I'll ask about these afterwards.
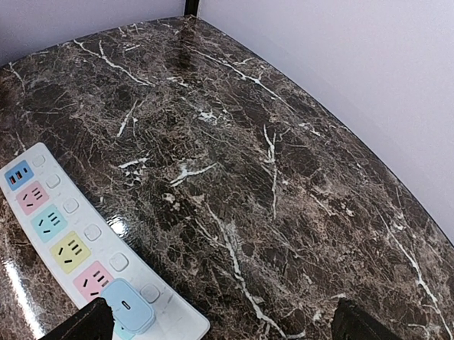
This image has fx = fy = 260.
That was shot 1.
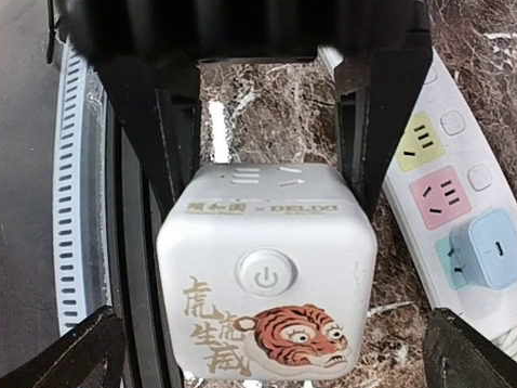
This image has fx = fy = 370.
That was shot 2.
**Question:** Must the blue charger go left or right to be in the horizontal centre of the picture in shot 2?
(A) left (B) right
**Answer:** (A) left

